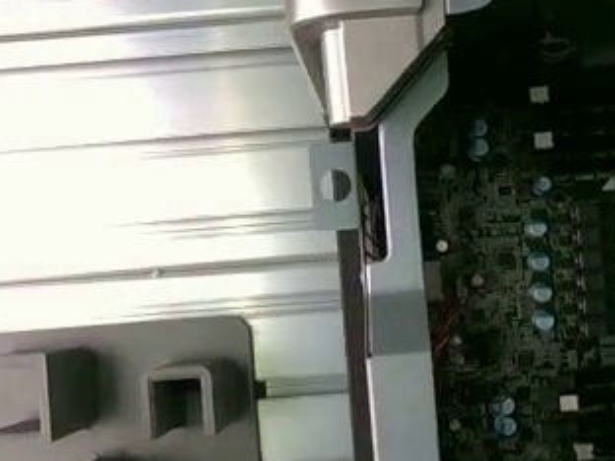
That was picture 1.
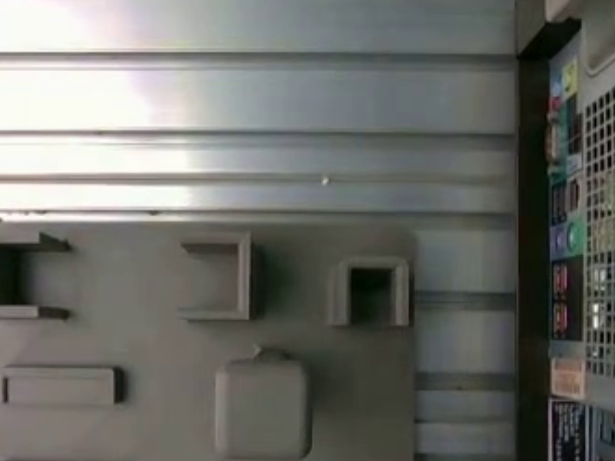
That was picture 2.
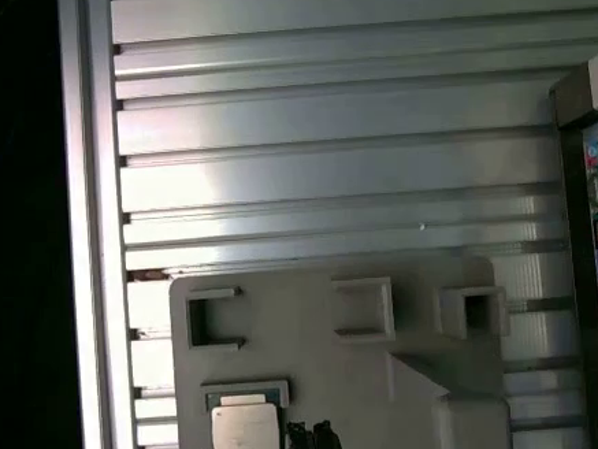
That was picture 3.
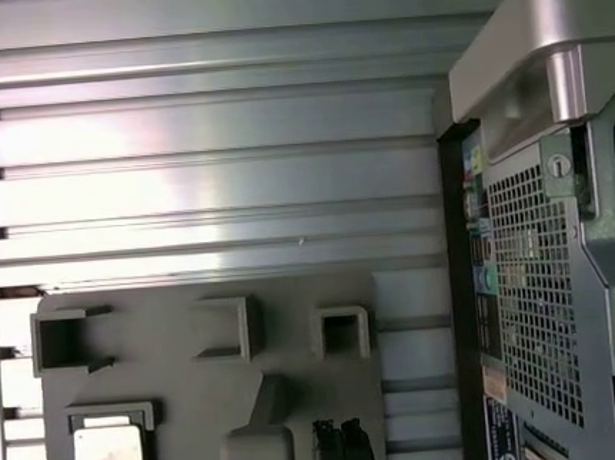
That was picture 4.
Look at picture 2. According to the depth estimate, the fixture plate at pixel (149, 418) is 34.9 cm from the camera.
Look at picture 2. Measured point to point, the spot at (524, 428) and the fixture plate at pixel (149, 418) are 17.9 cm apart.
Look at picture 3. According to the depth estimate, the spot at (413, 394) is 30.7 cm from the camera.
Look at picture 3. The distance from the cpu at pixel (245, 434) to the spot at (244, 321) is 7.3 cm.
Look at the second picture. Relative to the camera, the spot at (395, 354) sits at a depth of 35.7 cm.
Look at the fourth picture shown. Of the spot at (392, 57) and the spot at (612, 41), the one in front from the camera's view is the spot at (612, 41).
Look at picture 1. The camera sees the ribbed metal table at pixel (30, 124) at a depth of 39.5 cm.
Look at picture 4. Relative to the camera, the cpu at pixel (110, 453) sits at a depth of 34.0 cm.
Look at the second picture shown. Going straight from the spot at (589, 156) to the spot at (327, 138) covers 12.3 cm.
